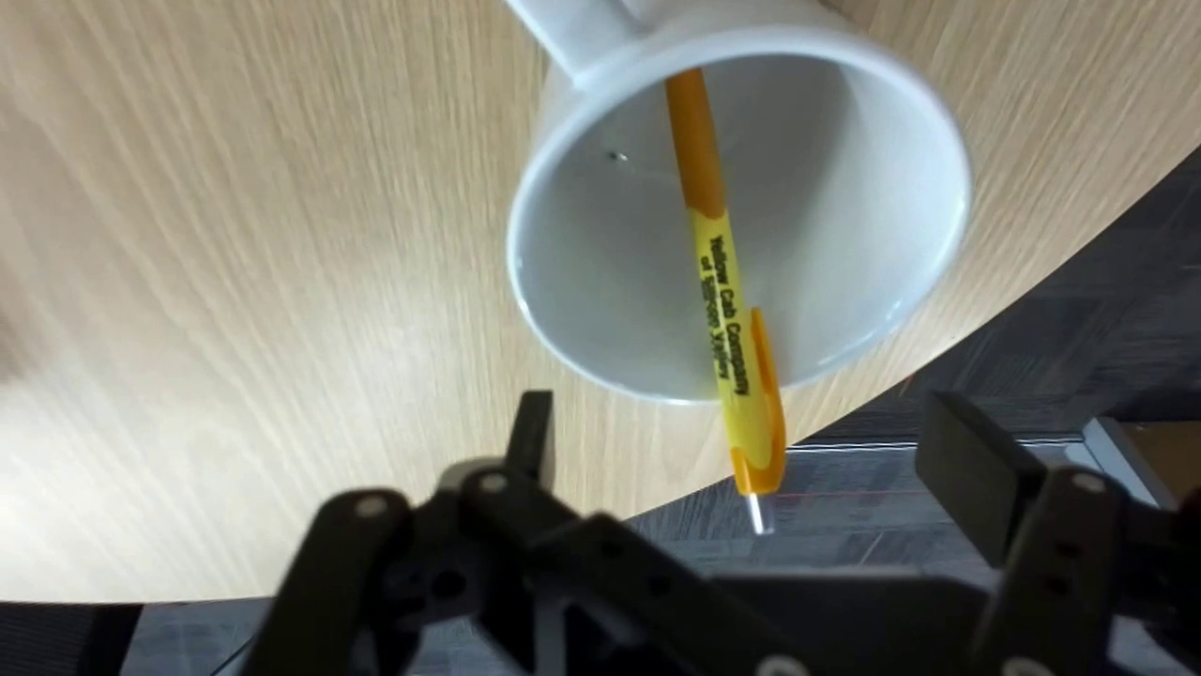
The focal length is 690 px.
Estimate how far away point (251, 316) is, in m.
0.265
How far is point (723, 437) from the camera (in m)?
0.342
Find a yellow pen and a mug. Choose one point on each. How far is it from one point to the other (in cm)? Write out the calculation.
Yellow pen: pixel (748, 388), depth ≈ 16.3 cm
Mug: pixel (844, 156), depth ≈ 17.6 cm
Difference in the image plane ≈ 6.4 cm
Depth difference = 17.6 - 16.3 = 1.3 cm
Total distance = √(difference in the image plane² + depth difference²) = √(6.4² + 1.3²) = 6.5 cm
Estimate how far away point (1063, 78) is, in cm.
21.7
